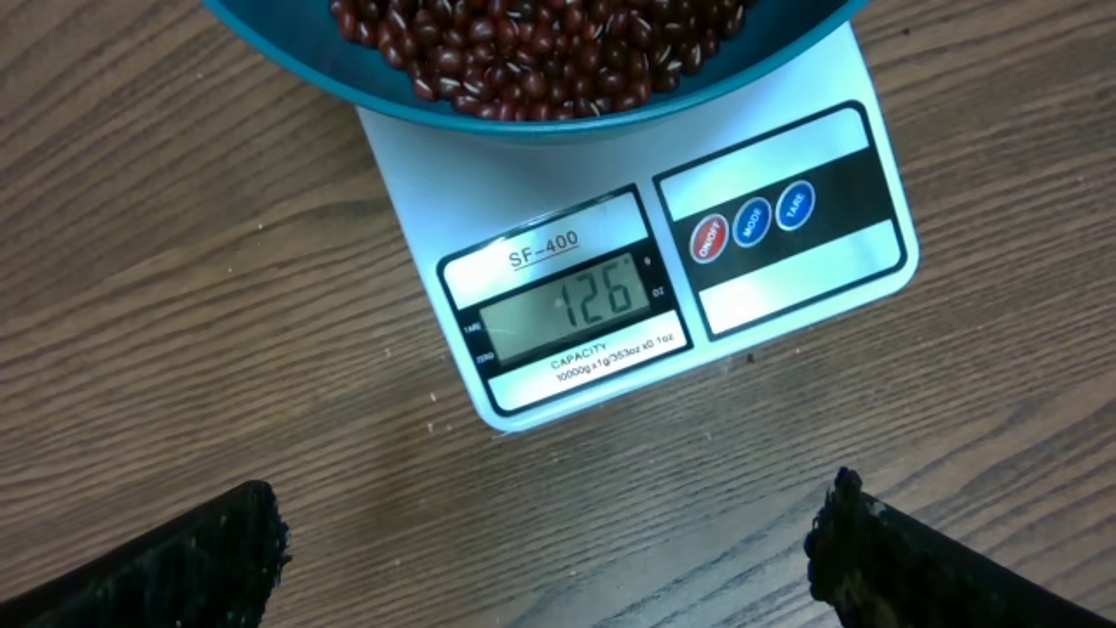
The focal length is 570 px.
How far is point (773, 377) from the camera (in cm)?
19.8
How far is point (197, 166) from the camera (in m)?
0.204
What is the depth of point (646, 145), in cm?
17.6
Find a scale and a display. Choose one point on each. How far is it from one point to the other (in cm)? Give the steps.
Scale: pixel (630, 252), depth ≈ 18.0 cm
Display: pixel (598, 295), depth ≈ 18.2 cm
Difference in the image plane ≈ 1.7 cm
Depth difference = 18.2 − 18.0 = 0.2 cm
Distance = √(difference in the image plane² + depth difference²) = √(1.7² + 0.2²) = 1.7 cm
